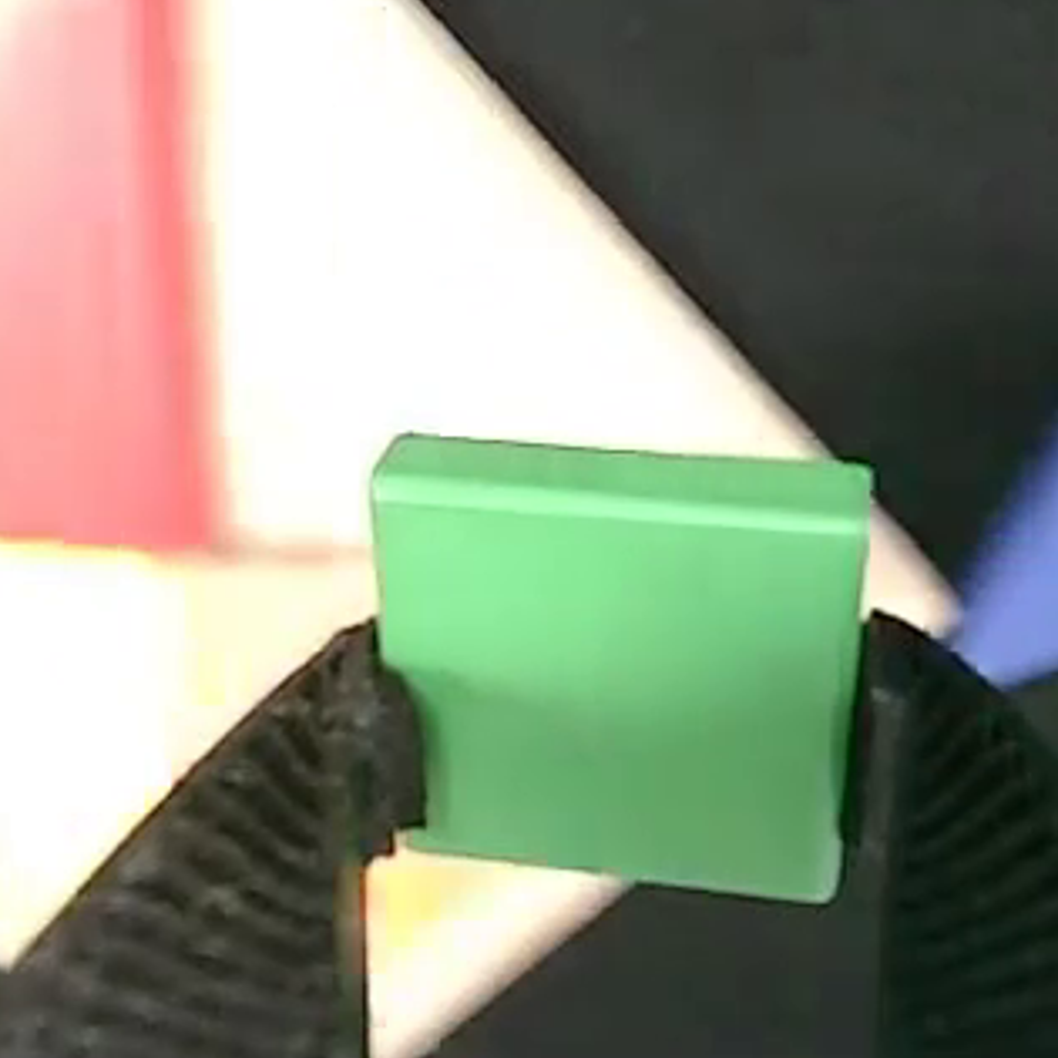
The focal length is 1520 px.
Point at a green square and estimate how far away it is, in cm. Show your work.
Pixel: (616, 626)
Opposite edges: (384, 655), (853, 682)
Apparent size = √((853 - 384)² + (682 - 655)²) = 470 px
True size ≈ 3.7 cm
Depth = focal length × true size / apparent size = 1520 × 3.7 / 470 = 12.0 cm
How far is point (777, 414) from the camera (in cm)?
18.0
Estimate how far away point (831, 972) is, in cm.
20.7
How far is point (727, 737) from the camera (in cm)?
12.2
